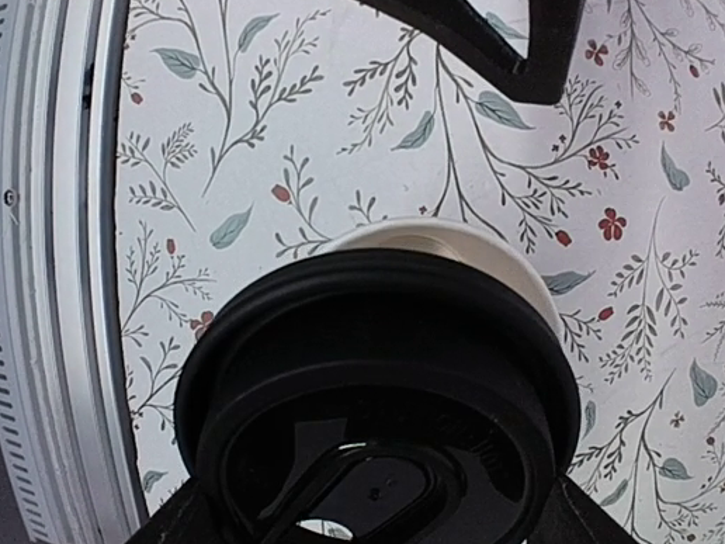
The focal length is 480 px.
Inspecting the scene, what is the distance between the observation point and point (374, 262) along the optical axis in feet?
0.26

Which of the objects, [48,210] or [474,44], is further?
[48,210]

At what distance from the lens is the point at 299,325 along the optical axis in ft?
0.25

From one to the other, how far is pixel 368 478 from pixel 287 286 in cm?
3.7

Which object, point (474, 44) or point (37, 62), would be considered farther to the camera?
point (37, 62)

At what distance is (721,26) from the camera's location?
0.667 ft

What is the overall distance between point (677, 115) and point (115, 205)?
0.32 meters

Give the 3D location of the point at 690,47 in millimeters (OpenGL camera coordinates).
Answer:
(188, 127, -208)

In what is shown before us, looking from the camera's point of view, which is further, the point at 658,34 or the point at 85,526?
the point at 85,526

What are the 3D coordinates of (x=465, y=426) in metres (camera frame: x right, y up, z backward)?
(0.017, -0.025, -0.074)

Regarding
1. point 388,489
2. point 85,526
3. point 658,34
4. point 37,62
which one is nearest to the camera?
point 388,489

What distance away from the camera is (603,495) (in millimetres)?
253

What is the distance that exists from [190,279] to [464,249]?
0.481 feet

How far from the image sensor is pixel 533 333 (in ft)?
0.26

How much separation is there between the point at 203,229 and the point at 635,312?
0.24 metres

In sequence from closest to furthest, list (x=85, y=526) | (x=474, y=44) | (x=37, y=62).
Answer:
(x=474, y=44)
(x=37, y=62)
(x=85, y=526)

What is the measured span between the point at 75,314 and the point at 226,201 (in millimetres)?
128

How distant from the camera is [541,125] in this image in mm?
225

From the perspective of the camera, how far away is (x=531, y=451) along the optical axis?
0.07 metres

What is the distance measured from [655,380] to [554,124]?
0.519ft

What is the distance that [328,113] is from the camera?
0.23 metres

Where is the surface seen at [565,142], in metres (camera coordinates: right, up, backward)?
(0.104, 0.066, -0.225)

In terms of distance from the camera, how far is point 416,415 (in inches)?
2.90
